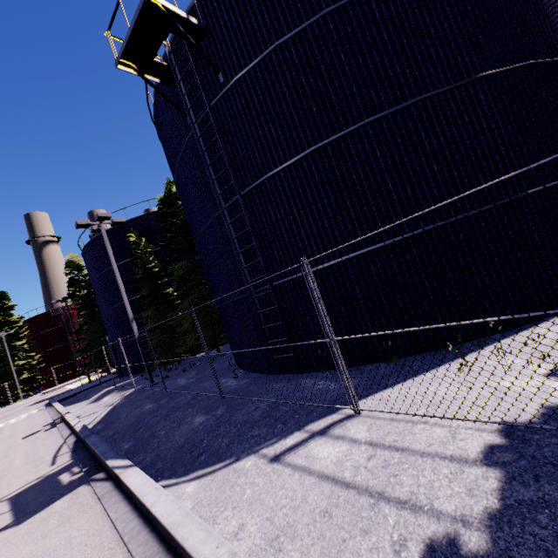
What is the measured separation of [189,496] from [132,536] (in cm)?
110

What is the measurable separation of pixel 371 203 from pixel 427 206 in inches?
52.3

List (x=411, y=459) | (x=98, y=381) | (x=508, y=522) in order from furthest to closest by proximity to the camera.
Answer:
(x=98, y=381) → (x=411, y=459) → (x=508, y=522)

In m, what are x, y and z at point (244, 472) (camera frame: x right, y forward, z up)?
(-0.64, 5.14, -3.56)

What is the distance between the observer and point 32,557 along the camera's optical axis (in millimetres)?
4645

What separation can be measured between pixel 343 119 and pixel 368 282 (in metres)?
4.33

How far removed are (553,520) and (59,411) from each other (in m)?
22.6

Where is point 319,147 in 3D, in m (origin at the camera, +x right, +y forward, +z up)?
(1.10, 7.54, 3.55)

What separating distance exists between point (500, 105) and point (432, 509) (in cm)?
866

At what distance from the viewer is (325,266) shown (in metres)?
7.80

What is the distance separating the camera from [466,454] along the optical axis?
353 cm

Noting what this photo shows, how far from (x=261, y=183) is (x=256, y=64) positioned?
3.30 meters

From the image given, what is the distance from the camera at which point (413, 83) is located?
6938mm

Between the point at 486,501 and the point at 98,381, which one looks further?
the point at 98,381

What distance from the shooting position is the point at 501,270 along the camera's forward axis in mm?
6707

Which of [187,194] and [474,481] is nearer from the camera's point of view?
[474,481]

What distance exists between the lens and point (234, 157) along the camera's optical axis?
352 inches

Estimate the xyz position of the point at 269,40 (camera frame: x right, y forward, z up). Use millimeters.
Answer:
(-256, 7797, 6664)

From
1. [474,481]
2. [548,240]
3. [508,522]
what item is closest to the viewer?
[508,522]

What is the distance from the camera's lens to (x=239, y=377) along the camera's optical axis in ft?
36.4

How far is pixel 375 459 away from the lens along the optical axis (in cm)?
409

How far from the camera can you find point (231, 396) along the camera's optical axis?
28.5 ft
